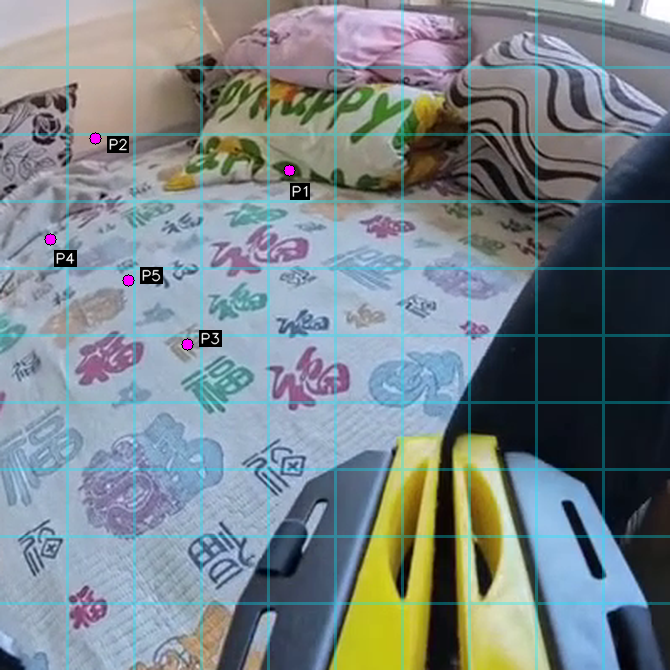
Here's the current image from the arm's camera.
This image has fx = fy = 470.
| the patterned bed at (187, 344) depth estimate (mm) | 899 |
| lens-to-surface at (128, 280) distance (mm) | 1142 |
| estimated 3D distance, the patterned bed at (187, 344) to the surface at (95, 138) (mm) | 1788 |
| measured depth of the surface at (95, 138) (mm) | 2105 |
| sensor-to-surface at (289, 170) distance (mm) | 1647 |
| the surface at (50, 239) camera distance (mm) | 1476 |
